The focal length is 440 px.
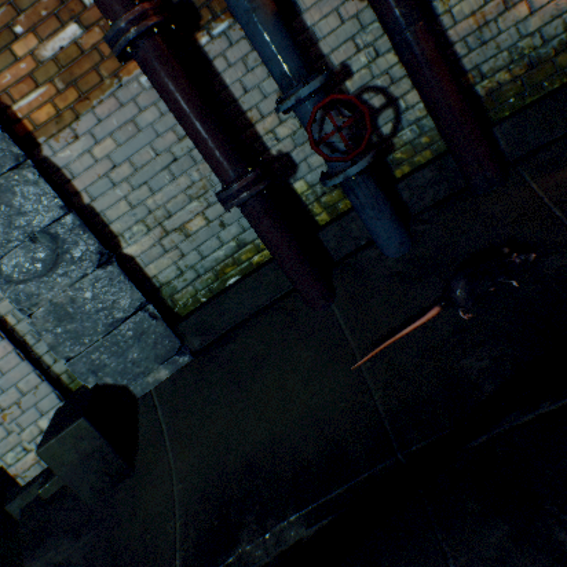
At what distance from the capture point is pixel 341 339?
2606 mm

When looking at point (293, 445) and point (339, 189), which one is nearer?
point (293, 445)

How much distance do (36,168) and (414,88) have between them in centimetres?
234

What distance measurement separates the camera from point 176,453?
8.79 ft

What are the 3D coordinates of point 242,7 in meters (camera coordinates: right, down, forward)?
(-0.21, -1.45, 2.18)

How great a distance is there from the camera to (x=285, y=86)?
7.70 ft

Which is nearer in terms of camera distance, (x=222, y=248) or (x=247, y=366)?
(x=247, y=366)

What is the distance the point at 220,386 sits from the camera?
284cm

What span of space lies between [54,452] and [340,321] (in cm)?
181

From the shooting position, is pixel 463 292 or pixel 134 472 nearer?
pixel 463 292

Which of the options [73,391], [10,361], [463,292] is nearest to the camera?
[463,292]

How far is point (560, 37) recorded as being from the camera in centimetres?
240

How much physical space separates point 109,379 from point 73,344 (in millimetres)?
329

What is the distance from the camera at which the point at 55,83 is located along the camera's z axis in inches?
102

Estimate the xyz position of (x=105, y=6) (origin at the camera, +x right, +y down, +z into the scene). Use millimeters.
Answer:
(-917, -1431, 2131)

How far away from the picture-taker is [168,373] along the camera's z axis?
3045 millimetres

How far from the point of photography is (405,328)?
2.42m

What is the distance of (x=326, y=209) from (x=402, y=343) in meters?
1.07

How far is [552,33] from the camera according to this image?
7.85ft

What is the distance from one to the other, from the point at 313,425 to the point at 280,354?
0.58 metres

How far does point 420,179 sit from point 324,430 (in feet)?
5.30

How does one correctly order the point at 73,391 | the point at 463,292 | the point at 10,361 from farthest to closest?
the point at 73,391 → the point at 10,361 → the point at 463,292

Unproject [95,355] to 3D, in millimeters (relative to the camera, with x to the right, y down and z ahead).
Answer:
(-1230, 463, 2913)
